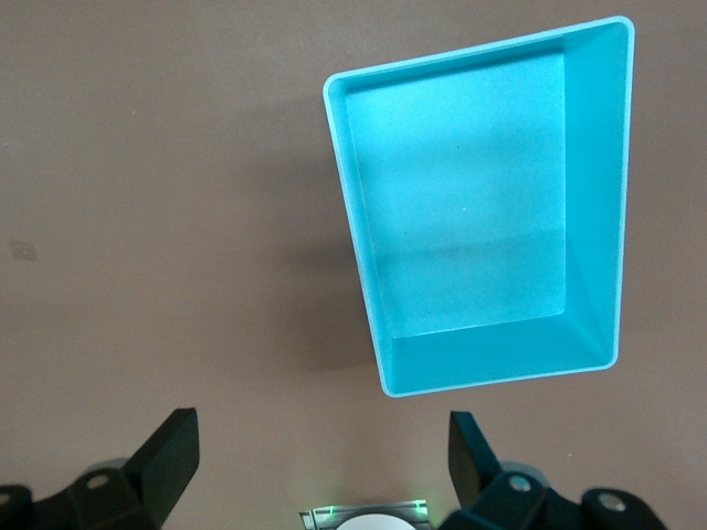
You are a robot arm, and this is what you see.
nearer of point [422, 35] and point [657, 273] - Point [422, 35]
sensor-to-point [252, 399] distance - 582 millimeters
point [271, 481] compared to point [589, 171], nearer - Point [589, 171]
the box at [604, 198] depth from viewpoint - 389 millimeters
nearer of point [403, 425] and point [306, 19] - Point [306, 19]
